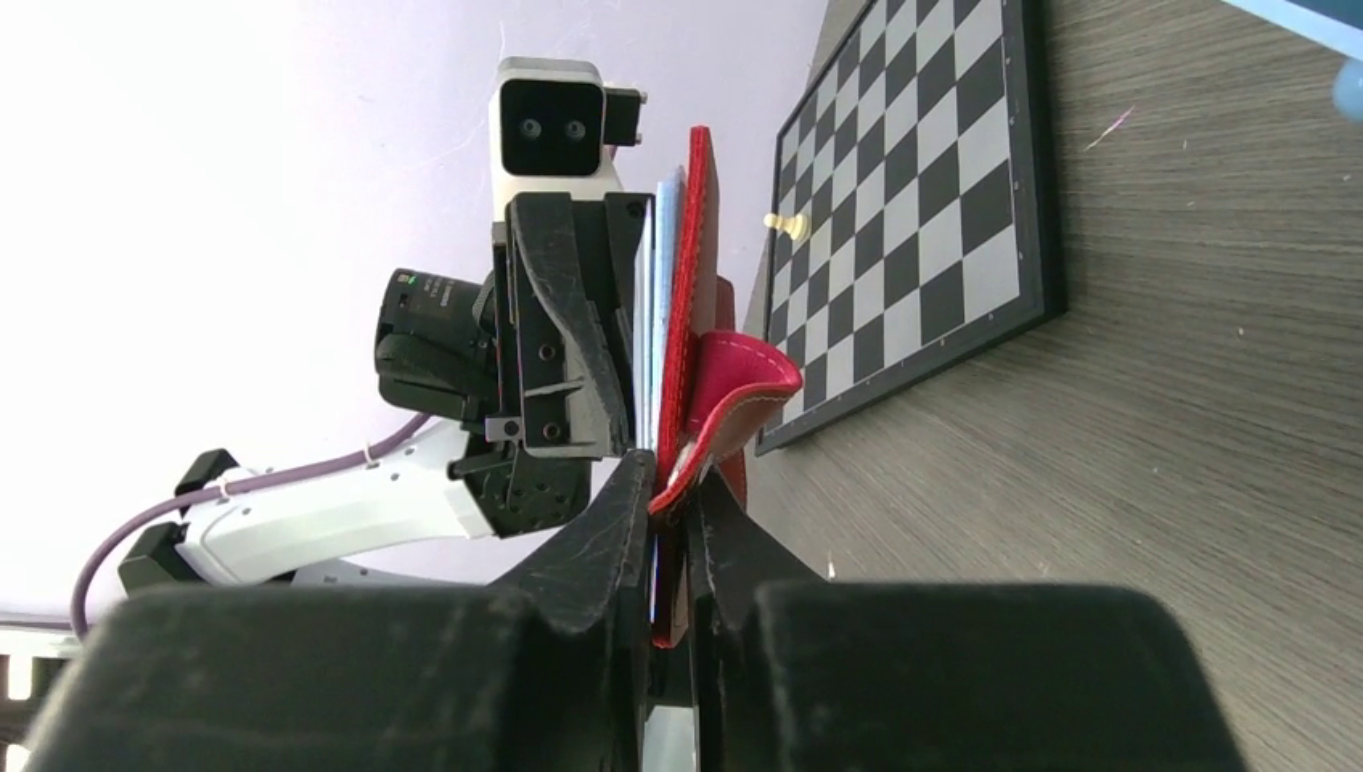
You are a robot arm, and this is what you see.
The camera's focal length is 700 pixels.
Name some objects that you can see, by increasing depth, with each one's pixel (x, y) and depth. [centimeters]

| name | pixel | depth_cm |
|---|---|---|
| light blue plastic object | [671, 192] | 12.8 |
| black and white chessboard | [918, 161] | 39.9 |
| yellow chess pawn | [796, 227] | 54.8 |

